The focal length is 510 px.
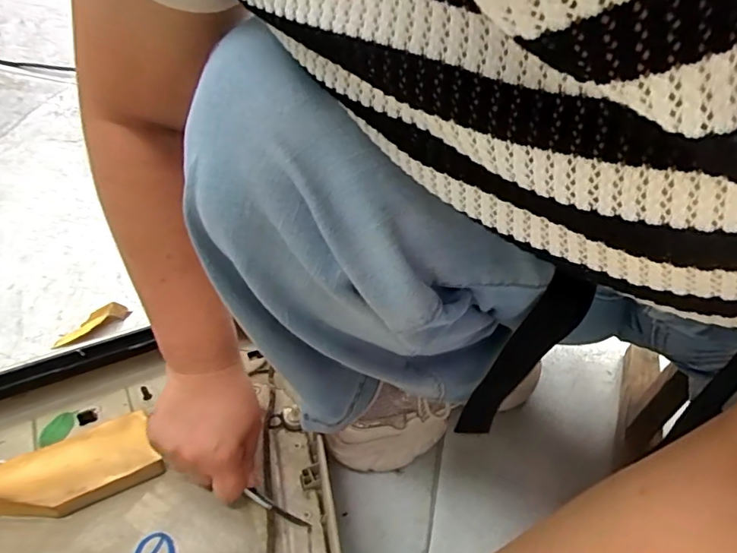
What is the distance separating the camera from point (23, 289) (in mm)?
642

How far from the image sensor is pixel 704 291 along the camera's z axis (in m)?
0.149

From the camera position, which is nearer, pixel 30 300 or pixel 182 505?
pixel 182 505

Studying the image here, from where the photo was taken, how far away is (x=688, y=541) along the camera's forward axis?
164 mm

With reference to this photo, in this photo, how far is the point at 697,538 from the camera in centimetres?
16.2

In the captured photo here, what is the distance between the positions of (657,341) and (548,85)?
11.94 inches

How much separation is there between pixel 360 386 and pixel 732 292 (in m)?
0.340

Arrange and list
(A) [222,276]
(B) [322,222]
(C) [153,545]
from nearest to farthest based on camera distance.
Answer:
(B) [322,222] → (A) [222,276] → (C) [153,545]

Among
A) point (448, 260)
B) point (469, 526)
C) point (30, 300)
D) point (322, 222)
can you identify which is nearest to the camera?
point (322, 222)

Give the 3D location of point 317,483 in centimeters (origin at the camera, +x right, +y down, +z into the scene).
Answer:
(-4.5, 18.4, 44.9)

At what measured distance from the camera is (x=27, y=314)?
61.5cm

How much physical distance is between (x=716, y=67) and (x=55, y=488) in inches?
19.45

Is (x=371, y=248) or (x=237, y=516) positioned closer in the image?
(x=371, y=248)

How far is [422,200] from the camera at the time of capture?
226 mm

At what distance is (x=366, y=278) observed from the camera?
0.230m

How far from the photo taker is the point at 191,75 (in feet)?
1.058

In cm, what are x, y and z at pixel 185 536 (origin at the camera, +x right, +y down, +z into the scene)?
(-14.3, 20.3, 39.5)

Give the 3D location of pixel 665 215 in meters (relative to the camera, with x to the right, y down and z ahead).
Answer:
(0.078, -0.016, 0.133)

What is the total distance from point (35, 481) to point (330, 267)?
35.9 centimetres

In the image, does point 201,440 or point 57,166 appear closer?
point 201,440

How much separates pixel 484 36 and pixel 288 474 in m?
0.414

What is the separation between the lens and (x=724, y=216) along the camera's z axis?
0.126 m

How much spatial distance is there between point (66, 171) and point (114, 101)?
21.66 inches
